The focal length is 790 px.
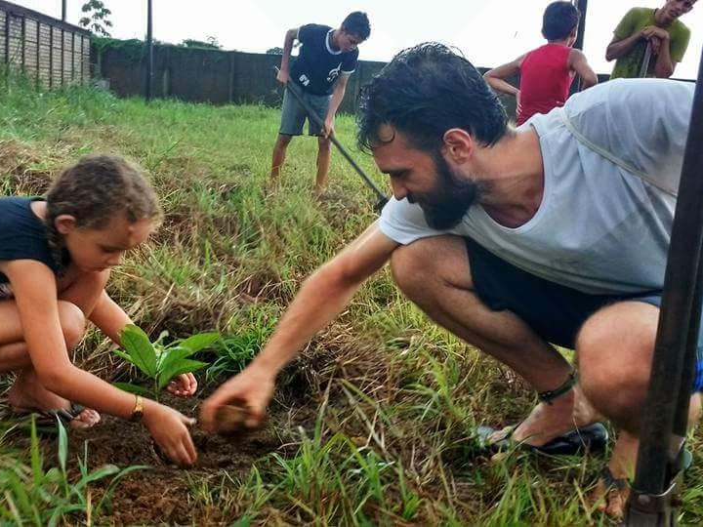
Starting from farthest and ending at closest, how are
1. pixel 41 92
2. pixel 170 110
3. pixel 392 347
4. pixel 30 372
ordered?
pixel 170 110
pixel 41 92
pixel 392 347
pixel 30 372

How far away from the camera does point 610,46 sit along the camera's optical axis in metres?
4.05

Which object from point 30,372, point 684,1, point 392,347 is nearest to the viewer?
point 30,372

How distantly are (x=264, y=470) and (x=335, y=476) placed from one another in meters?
0.23

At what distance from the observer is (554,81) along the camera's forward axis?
4.08 meters

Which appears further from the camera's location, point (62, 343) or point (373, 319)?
point (373, 319)

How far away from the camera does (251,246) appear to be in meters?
3.42

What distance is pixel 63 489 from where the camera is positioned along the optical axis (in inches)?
63.2

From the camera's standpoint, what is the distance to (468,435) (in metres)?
1.96

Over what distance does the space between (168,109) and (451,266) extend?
9.84 meters

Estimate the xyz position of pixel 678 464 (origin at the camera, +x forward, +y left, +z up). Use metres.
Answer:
(1.10, -0.45, -0.28)

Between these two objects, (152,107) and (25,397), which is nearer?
(25,397)

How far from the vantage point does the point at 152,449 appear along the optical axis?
190 centimetres

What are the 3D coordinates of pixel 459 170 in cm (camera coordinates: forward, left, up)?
(174, -24, 21)

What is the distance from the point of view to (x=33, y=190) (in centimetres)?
363

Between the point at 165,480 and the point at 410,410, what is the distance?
664 mm

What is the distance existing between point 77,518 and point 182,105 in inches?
454

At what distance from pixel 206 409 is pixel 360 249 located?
1.87 ft

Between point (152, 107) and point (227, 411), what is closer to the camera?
point (227, 411)

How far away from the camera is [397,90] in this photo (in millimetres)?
1718

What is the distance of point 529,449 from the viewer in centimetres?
193

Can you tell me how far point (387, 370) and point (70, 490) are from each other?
39.8 inches

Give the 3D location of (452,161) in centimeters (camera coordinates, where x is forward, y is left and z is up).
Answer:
(174, -22, 23)
